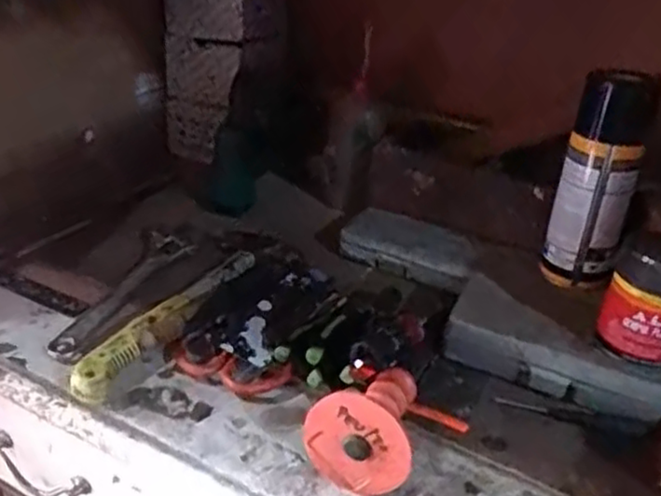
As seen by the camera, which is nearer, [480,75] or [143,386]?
[143,386]

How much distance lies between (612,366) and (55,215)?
2.210ft

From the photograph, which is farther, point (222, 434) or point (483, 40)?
point (483, 40)

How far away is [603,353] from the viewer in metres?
0.586

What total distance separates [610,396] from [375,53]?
1.492 feet

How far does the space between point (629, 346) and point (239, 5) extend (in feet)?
1.899

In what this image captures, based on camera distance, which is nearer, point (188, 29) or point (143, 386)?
point (143, 386)

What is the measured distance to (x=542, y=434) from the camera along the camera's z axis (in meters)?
0.562

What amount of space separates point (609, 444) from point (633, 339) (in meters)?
0.086

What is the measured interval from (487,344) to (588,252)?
15.4cm

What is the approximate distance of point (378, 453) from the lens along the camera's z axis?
0.470 m

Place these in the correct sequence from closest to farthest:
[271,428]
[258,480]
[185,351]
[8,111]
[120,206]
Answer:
[258,480] < [271,428] < [185,351] < [8,111] < [120,206]

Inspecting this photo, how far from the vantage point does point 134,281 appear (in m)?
0.676

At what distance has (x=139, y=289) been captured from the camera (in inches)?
25.98

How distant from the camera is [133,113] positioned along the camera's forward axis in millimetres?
940

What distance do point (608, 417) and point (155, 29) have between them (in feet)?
2.278

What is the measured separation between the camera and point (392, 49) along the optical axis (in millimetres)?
810

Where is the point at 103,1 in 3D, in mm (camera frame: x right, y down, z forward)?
(-265, -287, 790)

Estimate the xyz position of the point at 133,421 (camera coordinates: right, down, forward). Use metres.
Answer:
(-0.153, 0.135, 0.528)

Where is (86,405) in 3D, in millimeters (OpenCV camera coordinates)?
(-193, 124, 534)

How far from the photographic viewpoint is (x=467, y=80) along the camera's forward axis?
837mm

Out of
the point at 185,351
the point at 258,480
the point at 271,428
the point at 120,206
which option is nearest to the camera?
the point at 258,480

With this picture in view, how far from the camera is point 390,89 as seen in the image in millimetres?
825
